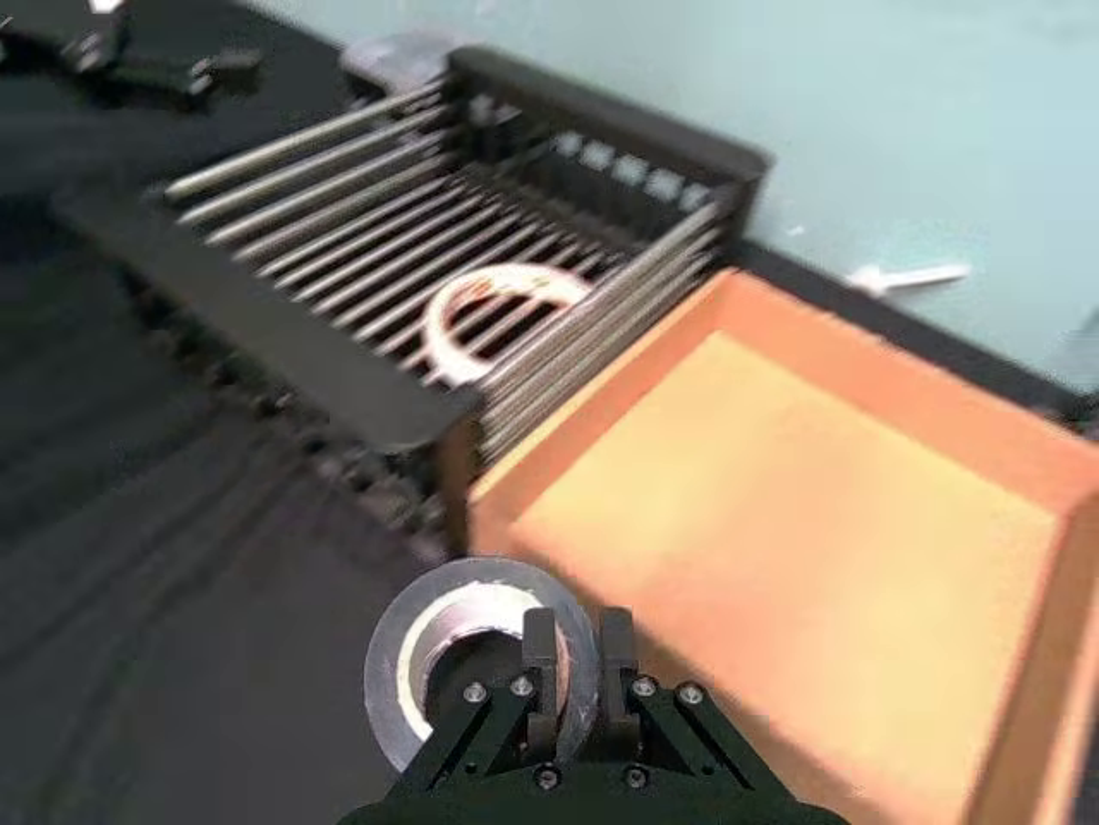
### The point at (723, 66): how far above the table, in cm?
around 9.1 centimetres

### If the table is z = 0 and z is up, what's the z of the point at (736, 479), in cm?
around 0.0 centimetres

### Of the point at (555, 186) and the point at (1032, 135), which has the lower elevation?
the point at (555, 186)

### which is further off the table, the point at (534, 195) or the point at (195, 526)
the point at (534, 195)

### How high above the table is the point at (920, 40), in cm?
around 13.4 centimetres

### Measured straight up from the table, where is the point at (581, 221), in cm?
around 2.0 centimetres

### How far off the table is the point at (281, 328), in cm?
around 8.6 centimetres

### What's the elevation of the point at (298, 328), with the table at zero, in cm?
around 8.7 centimetres

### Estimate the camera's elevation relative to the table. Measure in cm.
around 24.2 centimetres

